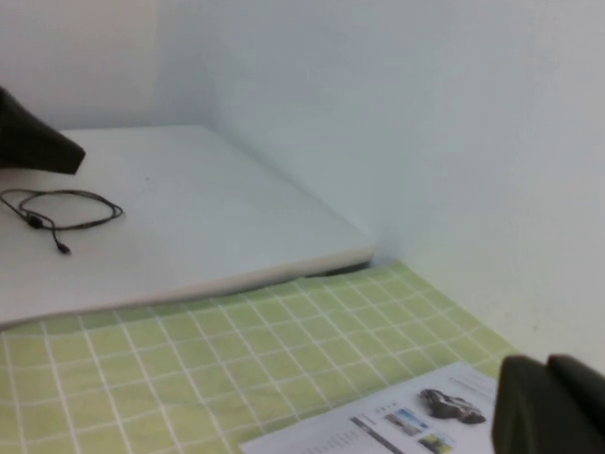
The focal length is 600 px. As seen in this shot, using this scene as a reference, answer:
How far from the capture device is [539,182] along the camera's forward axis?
0.711 m

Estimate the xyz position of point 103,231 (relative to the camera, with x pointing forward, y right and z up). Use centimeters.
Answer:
(88.5, -29.0, -0.7)

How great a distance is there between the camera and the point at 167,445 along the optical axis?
1.767 ft

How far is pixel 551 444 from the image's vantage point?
0.085 m

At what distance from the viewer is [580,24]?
25.35 inches

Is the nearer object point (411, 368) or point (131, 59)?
point (411, 368)

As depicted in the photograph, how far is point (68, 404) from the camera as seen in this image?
566mm

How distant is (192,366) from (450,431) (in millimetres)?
269

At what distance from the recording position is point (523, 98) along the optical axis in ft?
2.340

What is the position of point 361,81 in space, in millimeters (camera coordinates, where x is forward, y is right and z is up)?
(951, 93, 227)

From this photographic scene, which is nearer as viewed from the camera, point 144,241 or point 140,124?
point 144,241

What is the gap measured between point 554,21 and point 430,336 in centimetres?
39.0

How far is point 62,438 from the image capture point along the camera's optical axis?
1.736 ft

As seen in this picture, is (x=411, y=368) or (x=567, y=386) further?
(x=411, y=368)

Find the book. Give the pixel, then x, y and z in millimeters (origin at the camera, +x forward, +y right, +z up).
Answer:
[383,428], at (564, 76, -188)

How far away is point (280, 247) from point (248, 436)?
39.2 centimetres

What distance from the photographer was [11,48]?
1.427 m

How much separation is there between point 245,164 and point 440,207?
0.493 m

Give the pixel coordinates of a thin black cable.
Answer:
[59, 213]
